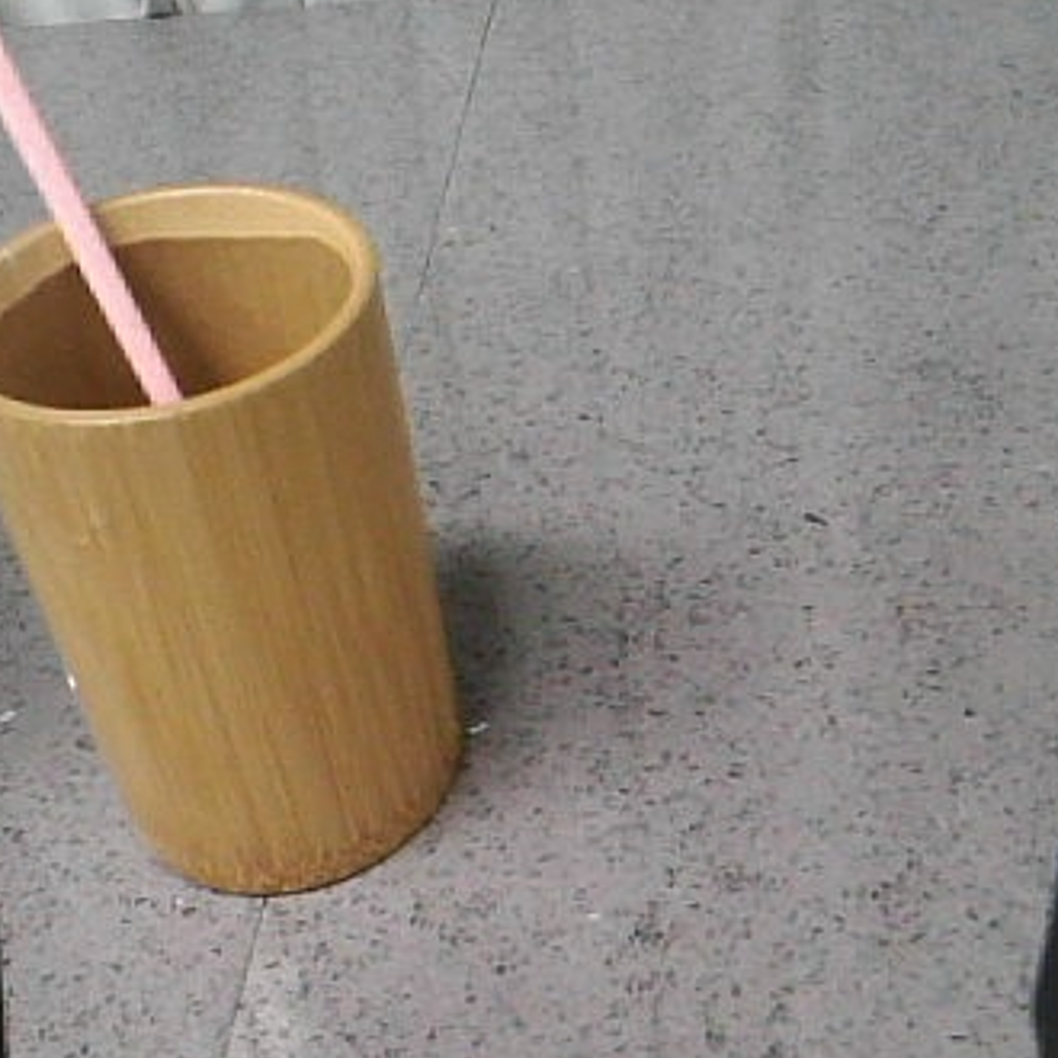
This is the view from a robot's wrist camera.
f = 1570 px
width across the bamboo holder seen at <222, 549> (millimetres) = 76
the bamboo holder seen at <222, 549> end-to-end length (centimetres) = 14.9
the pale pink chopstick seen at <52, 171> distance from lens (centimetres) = 30.7
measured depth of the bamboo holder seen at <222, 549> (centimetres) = 28.1
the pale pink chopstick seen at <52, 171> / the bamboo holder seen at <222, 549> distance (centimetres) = 8.6
